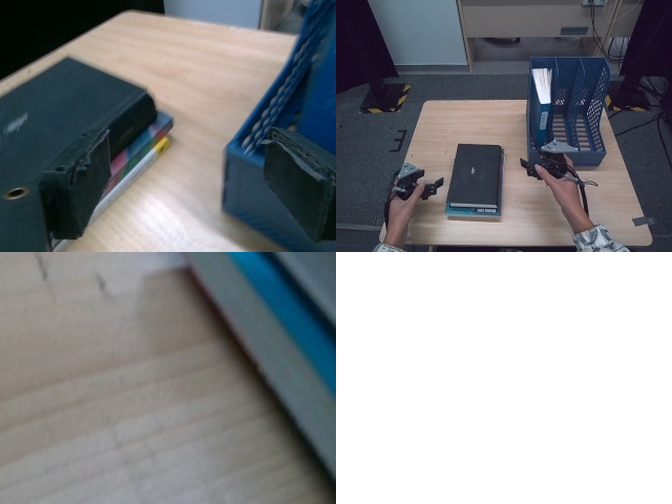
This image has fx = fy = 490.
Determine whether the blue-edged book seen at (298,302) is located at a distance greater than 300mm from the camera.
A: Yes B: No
B
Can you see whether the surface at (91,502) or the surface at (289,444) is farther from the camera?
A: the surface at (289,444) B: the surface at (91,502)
A
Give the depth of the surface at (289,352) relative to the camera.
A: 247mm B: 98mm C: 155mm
C
